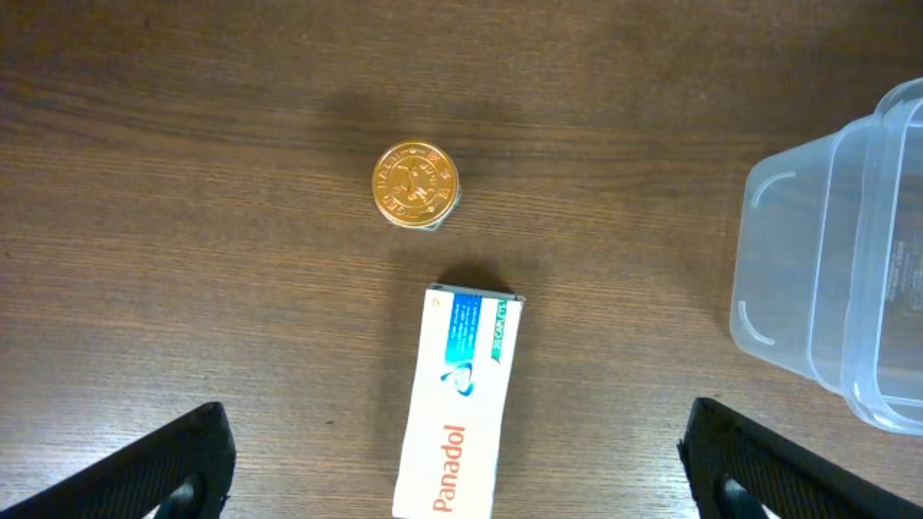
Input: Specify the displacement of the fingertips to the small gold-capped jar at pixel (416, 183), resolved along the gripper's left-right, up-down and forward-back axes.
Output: left 0.021 meters, then up 0.010 meters, then forward 0.135 meters
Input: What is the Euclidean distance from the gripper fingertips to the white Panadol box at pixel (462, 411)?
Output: 0.142 meters
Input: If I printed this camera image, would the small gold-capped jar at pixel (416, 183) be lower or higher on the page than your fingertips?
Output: higher
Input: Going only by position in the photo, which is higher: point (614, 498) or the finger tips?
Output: the finger tips
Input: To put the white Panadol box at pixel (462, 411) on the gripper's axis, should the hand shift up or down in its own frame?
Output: down
